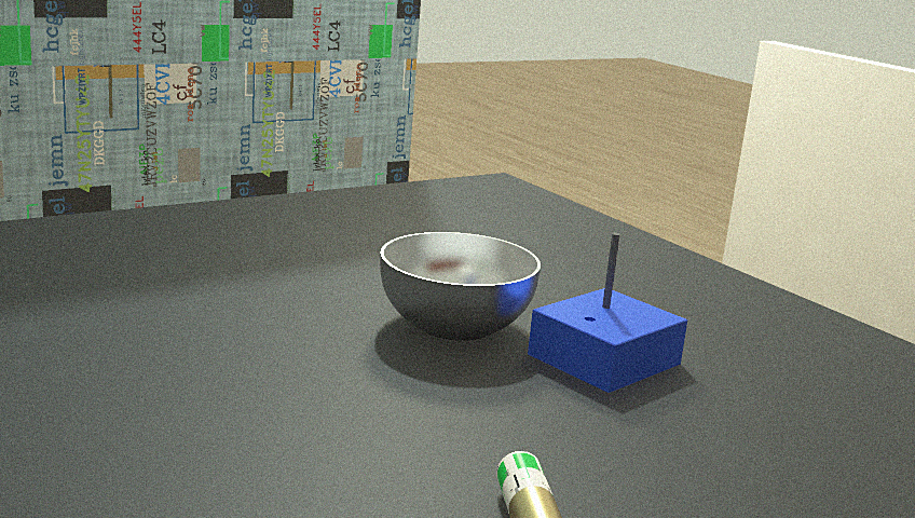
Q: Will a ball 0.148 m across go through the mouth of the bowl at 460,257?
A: No
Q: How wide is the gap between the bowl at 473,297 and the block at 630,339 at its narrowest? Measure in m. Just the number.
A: 0.008
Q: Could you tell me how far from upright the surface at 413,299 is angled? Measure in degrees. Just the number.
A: 12
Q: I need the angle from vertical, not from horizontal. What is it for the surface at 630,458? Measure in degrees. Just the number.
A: 90
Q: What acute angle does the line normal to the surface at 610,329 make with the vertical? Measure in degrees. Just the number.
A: 0
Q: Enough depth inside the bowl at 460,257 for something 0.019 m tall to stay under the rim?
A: Yes
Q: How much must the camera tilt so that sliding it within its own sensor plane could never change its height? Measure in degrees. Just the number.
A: 71
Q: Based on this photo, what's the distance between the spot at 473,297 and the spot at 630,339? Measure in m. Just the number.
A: 0.082
